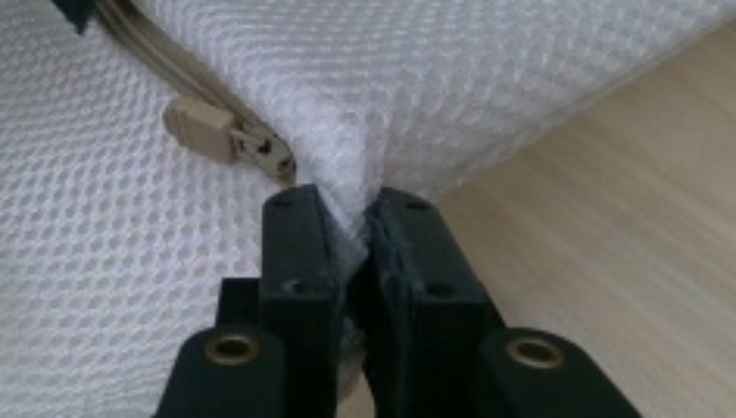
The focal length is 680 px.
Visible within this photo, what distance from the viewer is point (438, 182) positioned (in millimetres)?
109

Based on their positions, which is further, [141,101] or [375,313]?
[141,101]

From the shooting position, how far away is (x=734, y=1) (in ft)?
0.470

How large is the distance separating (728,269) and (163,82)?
0.428 feet

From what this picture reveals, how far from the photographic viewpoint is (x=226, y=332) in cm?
7.1

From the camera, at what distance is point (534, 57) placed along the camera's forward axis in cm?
12.1

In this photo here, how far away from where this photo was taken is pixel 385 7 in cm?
12.9

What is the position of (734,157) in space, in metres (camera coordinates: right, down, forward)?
(0.087, -0.013, 0.175)

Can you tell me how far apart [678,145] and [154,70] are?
12.8 cm

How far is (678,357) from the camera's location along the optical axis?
6.01 inches

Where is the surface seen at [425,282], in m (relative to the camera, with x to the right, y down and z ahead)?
(0.006, 0.008, 0.074)

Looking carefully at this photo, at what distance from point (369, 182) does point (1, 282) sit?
0.076m

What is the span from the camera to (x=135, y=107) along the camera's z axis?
135mm

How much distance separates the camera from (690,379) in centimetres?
15.0

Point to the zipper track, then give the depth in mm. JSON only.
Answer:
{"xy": [135, 35], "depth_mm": 146}

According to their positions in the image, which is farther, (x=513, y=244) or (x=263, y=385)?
(x=513, y=244)

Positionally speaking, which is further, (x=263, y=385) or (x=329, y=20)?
(x=329, y=20)
